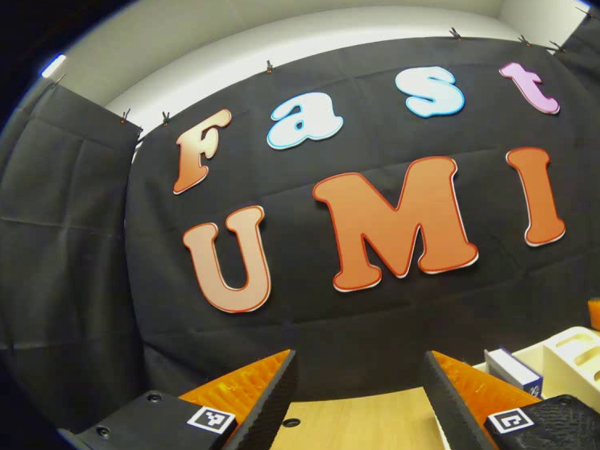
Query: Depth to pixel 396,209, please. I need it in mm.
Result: 568 mm or so.
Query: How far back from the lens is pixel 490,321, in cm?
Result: It's roughly 47.8 cm from the lens.
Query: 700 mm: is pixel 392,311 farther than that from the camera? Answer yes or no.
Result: no
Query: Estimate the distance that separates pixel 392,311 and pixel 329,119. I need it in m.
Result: approx 0.599 m
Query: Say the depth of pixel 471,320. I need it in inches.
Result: Somewhere near 19.4 in.
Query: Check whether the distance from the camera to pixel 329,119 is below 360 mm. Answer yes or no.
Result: no
